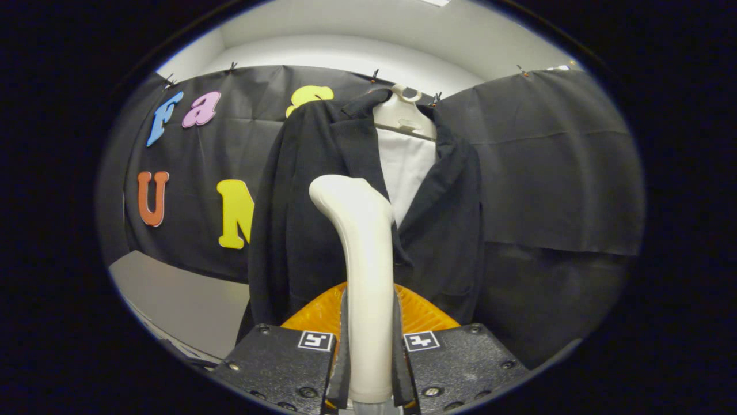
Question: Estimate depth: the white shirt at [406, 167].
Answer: 10.3 inches

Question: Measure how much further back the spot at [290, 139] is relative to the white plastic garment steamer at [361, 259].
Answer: 4.9 inches

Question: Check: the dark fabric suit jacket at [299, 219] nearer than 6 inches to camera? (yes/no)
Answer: no

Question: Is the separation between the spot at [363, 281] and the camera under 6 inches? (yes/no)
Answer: yes

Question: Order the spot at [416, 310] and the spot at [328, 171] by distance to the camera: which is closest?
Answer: the spot at [416, 310]

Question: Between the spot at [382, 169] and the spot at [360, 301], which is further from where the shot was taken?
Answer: the spot at [382, 169]

